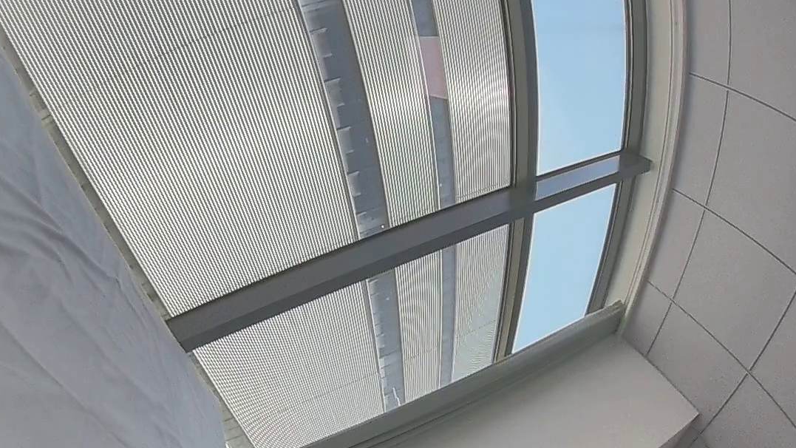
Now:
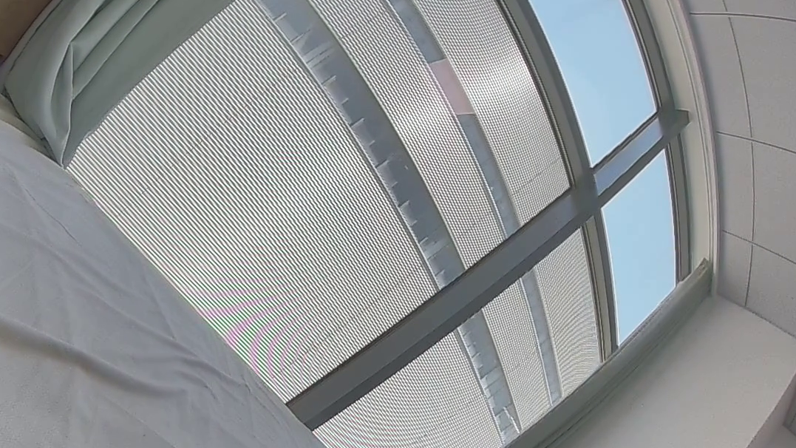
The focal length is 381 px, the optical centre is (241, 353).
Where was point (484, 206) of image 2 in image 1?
[420, 172]
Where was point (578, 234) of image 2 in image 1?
[504, 230]
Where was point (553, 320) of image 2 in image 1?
[458, 306]
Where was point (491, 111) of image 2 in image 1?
[461, 85]
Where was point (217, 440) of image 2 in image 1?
[51, 316]
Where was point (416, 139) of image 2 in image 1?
[369, 79]
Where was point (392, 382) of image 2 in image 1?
[280, 321]
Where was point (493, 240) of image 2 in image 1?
[419, 209]
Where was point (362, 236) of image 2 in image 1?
[285, 161]
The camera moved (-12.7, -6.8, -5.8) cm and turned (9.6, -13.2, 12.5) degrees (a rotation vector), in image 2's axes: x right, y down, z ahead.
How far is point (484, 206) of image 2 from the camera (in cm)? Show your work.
Match in image 1: (420, 172)
Lens distortion: too large to triangulate
Depth ≈ 129.5 cm
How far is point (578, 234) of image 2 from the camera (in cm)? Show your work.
Match in image 1: (504, 230)
Lens distortion: too large to triangulate
Depth ≈ 129.7 cm
